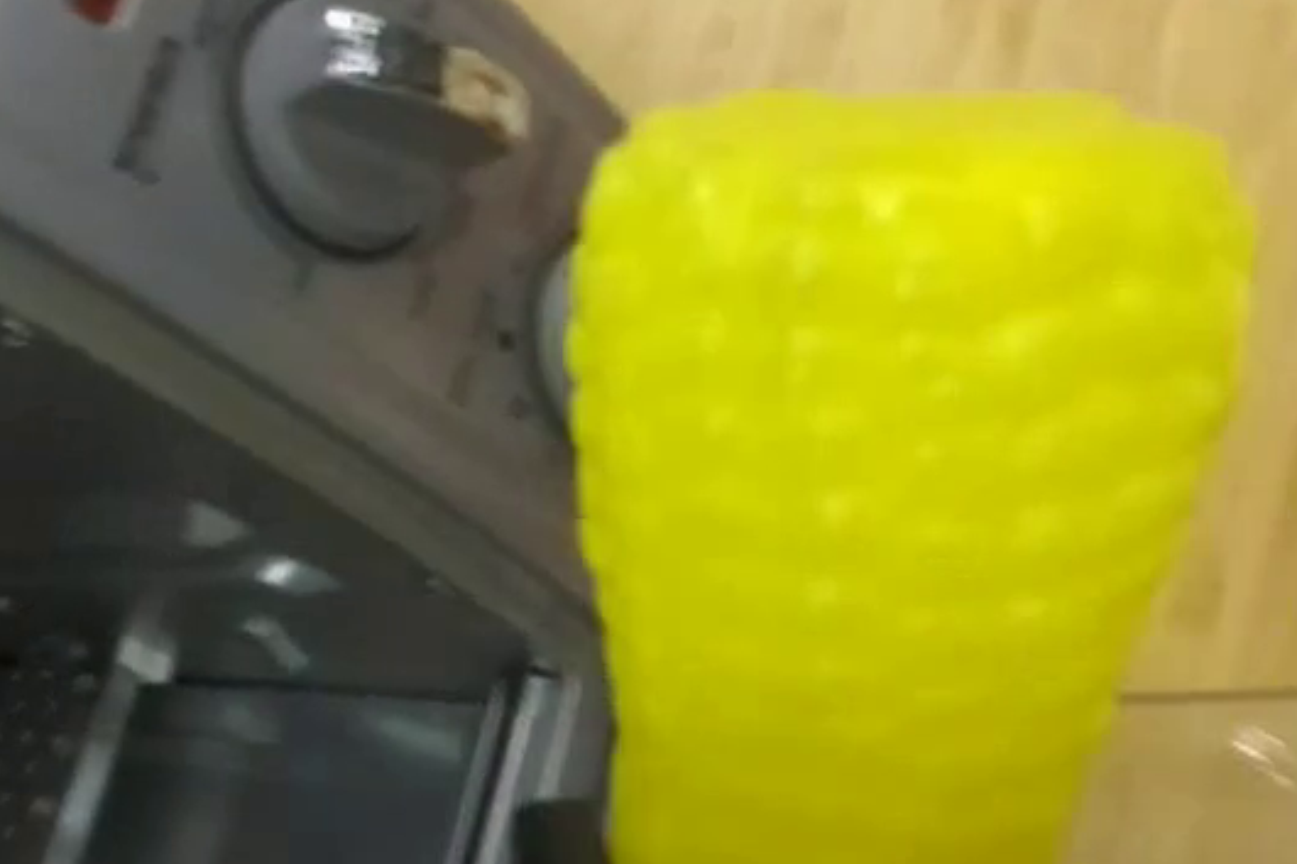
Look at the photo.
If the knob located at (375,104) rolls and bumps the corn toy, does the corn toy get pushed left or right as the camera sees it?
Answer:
right
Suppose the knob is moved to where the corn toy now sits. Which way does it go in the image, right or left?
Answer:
right
